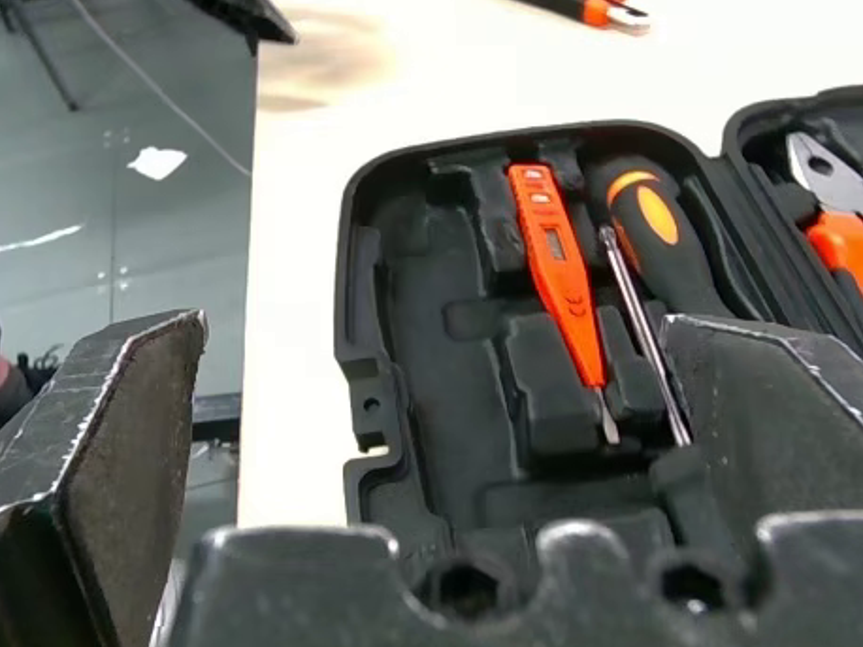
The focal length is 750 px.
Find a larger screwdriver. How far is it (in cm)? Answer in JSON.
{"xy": [632, 189], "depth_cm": 27.9}
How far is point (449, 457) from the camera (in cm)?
23.5
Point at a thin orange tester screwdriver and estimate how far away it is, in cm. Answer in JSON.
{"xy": [556, 261], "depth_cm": 26.1}
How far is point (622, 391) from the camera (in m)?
0.22
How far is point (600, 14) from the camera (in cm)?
40.0
